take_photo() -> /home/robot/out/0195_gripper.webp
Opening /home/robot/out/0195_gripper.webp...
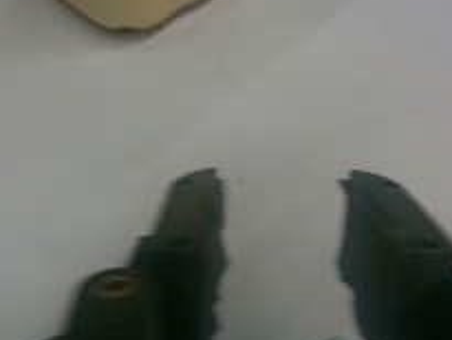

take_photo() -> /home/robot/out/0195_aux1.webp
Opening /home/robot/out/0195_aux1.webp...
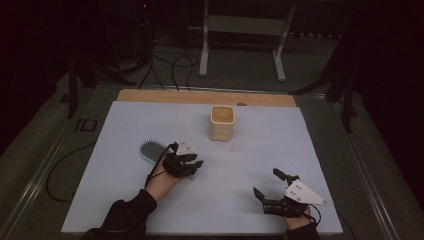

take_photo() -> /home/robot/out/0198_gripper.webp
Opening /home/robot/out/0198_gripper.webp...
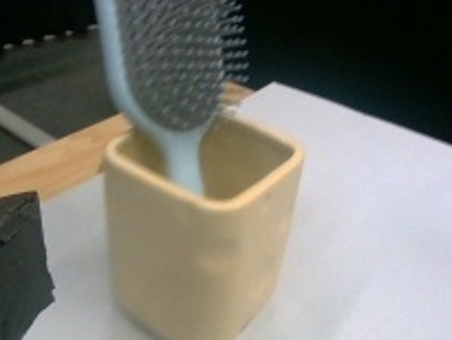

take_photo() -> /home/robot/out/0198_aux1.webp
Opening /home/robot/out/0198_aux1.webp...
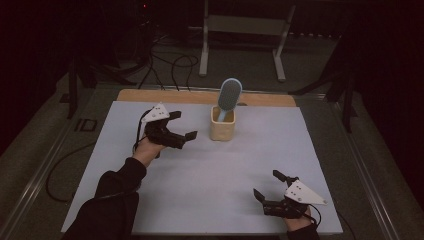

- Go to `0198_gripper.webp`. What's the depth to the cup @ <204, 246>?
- The scene depth at the cup @ <204, 246> is 21.4 cm.
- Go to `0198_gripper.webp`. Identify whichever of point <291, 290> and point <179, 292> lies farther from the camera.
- Comparing point <291, 290> with point <179, 292>, the object at greater depth is point <291, 290>.
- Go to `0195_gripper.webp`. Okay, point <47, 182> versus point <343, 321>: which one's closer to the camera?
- Looking at point <47, 182> and point <343, 321>, what sits nearer the lens is point <343, 321>.
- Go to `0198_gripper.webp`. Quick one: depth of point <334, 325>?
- Looking through the camera, point <334, 325> is about 29.6 cm away.
